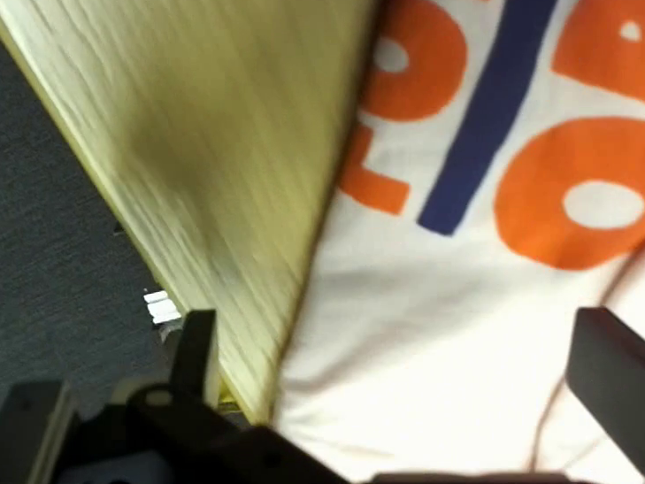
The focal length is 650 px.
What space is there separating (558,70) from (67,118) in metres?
0.124

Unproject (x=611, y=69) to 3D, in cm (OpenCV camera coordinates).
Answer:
(7.5, -4.5, 17.6)

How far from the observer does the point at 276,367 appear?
205mm

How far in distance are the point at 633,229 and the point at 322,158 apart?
9.8 centimetres

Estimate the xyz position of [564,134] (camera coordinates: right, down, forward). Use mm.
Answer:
(66, -29, 183)

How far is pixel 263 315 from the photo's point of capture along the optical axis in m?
0.194

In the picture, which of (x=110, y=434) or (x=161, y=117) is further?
(x=161, y=117)

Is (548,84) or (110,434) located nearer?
(110,434)

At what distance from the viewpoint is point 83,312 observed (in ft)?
3.500

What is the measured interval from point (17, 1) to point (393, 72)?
0.088 m

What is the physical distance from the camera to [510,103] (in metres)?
0.175

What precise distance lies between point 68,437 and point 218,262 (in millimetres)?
85

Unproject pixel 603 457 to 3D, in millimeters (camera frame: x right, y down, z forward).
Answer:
(107, 82, 252)

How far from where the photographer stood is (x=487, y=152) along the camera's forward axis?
0.592ft

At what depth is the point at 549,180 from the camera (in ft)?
0.620

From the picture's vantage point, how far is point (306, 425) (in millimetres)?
218

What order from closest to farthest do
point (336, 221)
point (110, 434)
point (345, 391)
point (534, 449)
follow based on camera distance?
point (110, 434) → point (336, 221) → point (345, 391) → point (534, 449)

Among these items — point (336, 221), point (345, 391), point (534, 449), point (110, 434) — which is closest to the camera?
point (110, 434)

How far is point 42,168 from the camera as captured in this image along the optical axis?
93.0 centimetres

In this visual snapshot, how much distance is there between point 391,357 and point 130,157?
0.338ft

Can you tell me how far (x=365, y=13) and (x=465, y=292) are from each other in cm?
8.8

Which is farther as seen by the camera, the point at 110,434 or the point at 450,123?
the point at 450,123

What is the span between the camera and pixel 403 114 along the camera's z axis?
0.171 metres
